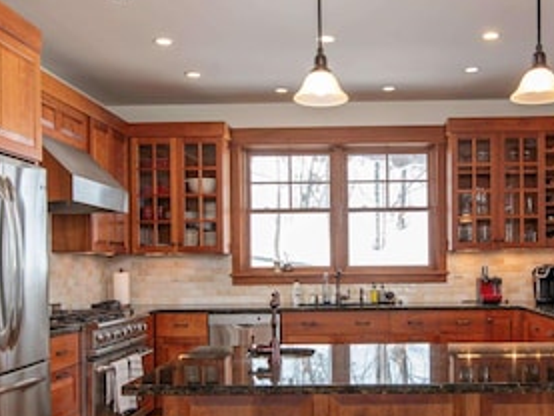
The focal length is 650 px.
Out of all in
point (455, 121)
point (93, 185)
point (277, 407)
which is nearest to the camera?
point (277, 407)

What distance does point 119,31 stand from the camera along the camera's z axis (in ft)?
14.1

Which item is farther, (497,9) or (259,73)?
(259,73)

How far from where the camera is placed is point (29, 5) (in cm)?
390

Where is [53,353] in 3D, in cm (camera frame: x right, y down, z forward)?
(-129, 85, 385)

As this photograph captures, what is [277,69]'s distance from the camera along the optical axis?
5.06 meters

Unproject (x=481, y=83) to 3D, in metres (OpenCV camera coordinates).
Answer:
(1.73, -1.05, 5.39)

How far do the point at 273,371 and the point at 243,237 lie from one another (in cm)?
414

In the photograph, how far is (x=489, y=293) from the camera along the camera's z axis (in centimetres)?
553

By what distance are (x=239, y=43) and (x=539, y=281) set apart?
317 centimetres

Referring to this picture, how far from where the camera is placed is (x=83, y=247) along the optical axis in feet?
16.7

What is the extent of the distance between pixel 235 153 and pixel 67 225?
1.72 m

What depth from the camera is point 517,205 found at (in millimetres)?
5675

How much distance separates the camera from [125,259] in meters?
6.23

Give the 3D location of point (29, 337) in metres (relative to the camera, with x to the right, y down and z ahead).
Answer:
(-1.23, 0.65, 3.34)

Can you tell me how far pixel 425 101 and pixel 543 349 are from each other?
396 cm

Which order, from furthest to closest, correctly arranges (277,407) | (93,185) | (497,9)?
1. (93,185)
2. (497,9)
3. (277,407)

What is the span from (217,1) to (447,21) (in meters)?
1.39

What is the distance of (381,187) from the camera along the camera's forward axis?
20.0 ft

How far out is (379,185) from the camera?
6101 mm

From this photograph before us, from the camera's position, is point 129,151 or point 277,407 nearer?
point 277,407

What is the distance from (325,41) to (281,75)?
900 millimetres

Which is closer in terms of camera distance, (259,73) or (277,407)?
(277,407)
